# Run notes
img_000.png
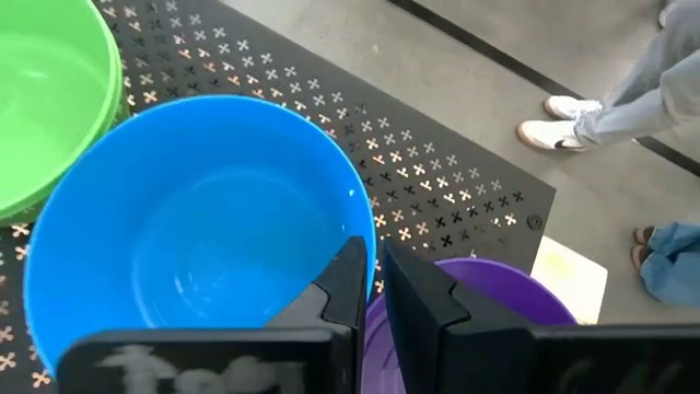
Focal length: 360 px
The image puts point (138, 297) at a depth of 157 millimeters.
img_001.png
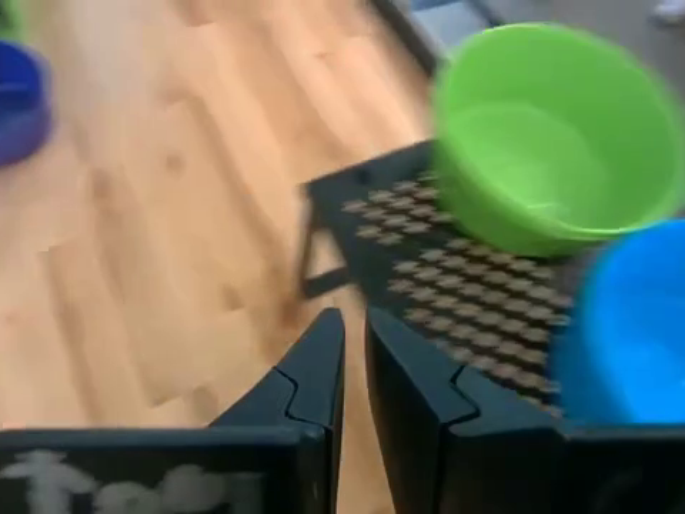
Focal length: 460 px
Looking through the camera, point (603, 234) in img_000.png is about 1396 millimeters away.
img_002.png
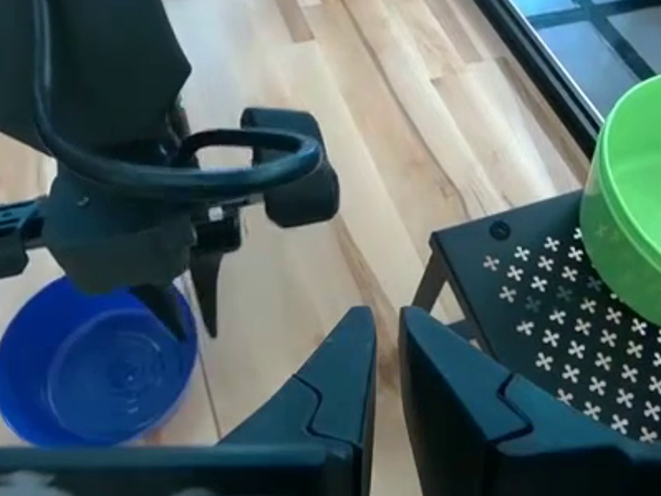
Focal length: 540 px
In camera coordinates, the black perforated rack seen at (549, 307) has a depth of 230 millimeters.
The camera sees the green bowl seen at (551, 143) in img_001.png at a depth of 264 millimeters.
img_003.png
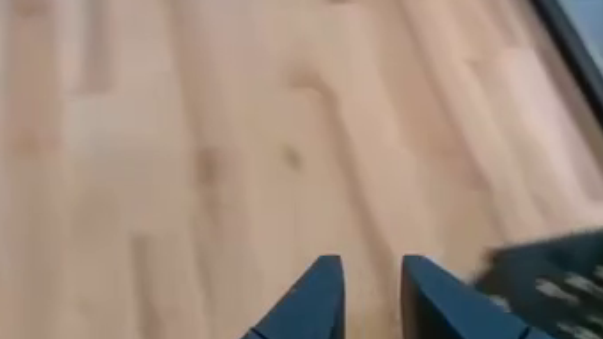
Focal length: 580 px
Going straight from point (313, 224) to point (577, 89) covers 288 millimeters.
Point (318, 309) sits 80 millimeters from the camera.
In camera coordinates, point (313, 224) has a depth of 428 millimeters.
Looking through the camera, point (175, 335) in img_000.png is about 35 millimeters away.
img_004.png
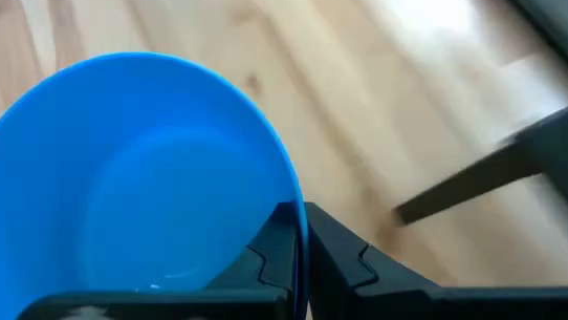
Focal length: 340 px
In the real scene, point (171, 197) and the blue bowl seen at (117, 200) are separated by 23 millimeters, point to point.
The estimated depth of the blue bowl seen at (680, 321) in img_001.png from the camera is 221 millimeters.
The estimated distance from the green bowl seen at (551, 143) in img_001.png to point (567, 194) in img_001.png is 32 millimeters.
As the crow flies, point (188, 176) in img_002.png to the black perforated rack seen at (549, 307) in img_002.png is 158 millimeters.
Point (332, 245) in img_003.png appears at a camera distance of 420 millimeters.
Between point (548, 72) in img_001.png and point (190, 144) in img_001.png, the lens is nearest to point (548, 72) in img_001.png.
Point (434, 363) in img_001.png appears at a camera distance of 77 millimeters.
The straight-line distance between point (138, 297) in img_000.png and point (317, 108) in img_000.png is 134 millimeters.
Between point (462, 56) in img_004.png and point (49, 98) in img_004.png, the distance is 344 millimeters.
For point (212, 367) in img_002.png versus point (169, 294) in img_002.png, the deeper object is point (212, 367) in img_002.png.
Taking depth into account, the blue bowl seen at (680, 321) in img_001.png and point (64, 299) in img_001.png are 394 millimeters apart.
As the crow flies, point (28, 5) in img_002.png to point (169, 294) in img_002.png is 180 millimeters.
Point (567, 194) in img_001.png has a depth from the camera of 254 millimeters.
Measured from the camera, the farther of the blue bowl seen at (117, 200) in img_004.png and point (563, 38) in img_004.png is point (563, 38) in img_004.png.
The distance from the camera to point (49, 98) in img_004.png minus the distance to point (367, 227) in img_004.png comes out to -156 millimeters.
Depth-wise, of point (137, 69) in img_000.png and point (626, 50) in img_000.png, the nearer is point (137, 69) in img_000.png.
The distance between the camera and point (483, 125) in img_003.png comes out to 492 millimeters.
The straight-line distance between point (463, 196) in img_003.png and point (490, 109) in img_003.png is 97 millimeters.
